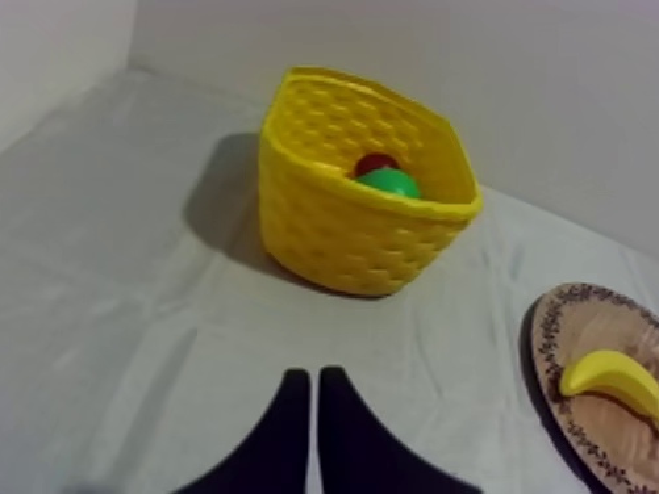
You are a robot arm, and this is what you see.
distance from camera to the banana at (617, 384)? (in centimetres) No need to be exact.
38
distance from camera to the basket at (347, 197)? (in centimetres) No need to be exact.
34
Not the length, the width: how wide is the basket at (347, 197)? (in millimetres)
160
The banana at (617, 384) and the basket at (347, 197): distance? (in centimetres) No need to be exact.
30
